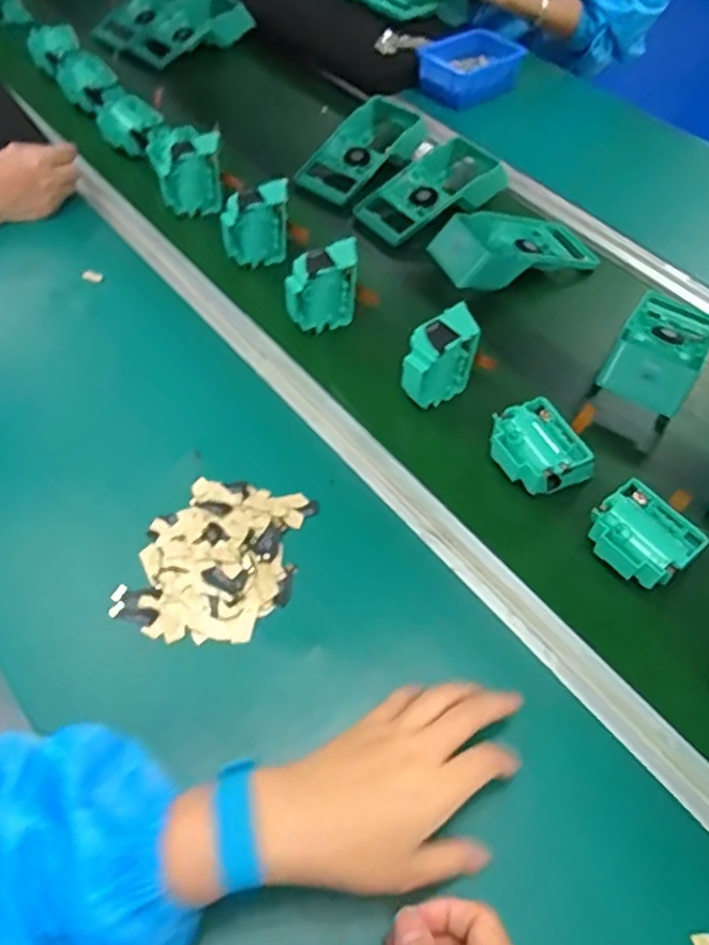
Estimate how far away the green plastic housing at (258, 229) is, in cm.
72.2
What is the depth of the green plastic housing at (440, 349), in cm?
61.3
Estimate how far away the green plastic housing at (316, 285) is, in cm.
66.2
